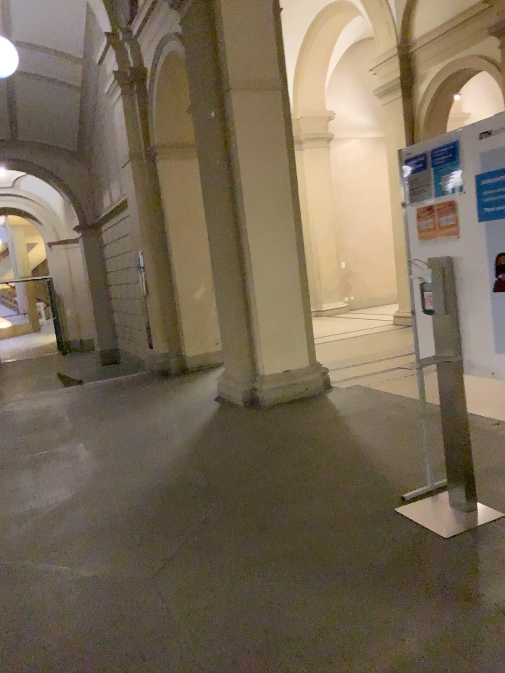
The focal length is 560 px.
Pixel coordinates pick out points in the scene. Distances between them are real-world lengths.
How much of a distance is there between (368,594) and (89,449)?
311 centimetres

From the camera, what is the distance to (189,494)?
3.59 metres

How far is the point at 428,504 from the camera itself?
3.01 m

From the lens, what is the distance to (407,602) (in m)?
2.24

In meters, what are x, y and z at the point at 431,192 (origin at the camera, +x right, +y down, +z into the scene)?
(0.92, -0.70, 2.85)

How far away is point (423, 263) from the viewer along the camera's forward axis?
292 cm

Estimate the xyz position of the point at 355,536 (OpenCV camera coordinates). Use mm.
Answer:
(523, 1045, 2816)

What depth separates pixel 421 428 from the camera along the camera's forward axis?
326 cm

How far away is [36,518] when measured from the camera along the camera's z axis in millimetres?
3494

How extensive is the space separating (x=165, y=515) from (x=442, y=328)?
1.91 m

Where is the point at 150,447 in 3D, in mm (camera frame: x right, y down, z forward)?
(-848, 986, 4672)

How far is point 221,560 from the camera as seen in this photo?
2.73 meters

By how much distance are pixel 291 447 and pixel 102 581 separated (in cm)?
193

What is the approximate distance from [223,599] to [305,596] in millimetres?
352

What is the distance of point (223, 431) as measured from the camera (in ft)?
15.9

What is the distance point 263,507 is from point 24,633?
4.63 feet

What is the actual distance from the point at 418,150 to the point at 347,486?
1996 mm

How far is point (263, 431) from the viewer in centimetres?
473
